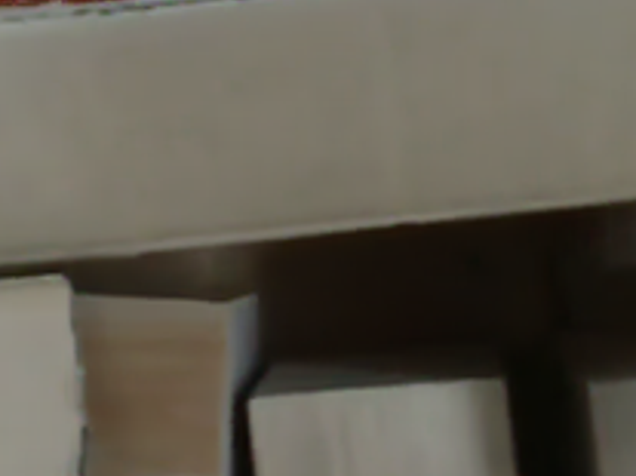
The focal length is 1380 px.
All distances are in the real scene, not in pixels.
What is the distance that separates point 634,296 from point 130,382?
0.451ft

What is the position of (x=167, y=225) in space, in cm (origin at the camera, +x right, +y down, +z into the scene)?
(-2.5, -0.2, 22.6)

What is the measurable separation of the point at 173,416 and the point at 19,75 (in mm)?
131

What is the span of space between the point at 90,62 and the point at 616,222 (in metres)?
0.205

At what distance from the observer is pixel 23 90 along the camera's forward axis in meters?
0.201

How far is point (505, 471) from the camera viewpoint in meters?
0.313

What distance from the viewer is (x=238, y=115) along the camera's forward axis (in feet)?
0.675

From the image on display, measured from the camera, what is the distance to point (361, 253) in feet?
1.220

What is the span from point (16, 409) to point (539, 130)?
0.310 feet

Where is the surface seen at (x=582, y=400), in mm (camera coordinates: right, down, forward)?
(59, 37, 314)

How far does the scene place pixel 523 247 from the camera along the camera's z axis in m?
0.369

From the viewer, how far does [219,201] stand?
0.727 ft

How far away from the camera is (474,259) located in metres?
0.370

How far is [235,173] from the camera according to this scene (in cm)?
21.6

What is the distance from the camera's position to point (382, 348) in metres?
0.366

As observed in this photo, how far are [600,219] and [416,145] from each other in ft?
0.547

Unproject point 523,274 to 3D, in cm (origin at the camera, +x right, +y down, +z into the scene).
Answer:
(5.4, 1.0, 36.9)

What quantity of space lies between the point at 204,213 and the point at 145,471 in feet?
0.352
